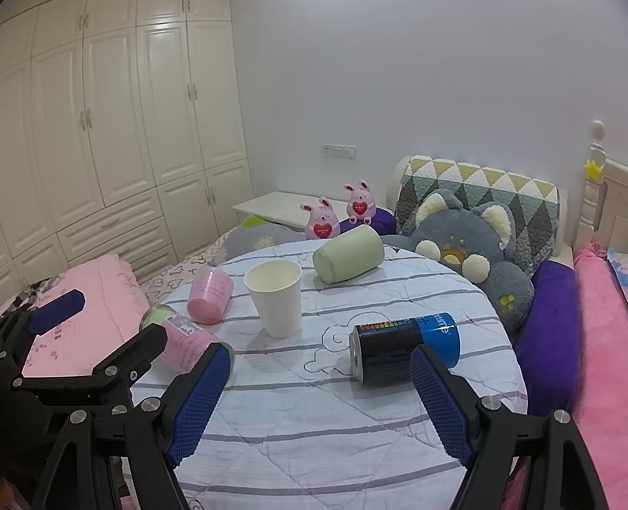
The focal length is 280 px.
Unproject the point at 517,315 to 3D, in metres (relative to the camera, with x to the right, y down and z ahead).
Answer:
(0.575, 0.160, 0.622)

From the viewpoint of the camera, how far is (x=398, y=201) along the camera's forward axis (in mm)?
1128

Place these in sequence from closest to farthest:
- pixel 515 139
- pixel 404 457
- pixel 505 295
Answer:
pixel 404 457 < pixel 505 295 < pixel 515 139

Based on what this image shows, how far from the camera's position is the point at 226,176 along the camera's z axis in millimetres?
2083

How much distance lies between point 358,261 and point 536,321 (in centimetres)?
48.2

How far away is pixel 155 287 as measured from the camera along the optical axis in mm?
1359

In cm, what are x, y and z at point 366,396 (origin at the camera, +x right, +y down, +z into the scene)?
(5.5, 14.7, 26.1)

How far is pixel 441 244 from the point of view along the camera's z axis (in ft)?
2.873

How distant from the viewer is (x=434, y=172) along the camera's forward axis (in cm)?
103.4

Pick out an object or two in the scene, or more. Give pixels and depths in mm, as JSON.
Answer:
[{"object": "pink cup", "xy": [209, 297], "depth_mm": 382}, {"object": "pale green cup", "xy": [347, 254], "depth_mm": 444}]

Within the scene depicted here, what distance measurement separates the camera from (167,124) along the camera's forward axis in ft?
5.300

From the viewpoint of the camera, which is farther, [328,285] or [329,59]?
[329,59]

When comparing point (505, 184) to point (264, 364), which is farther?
point (505, 184)

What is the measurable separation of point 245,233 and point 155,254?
0.877 metres

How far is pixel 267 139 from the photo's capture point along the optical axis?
191.0cm

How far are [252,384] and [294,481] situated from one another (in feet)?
0.422

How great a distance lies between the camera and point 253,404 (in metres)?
0.266

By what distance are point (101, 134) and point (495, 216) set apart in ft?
7.045
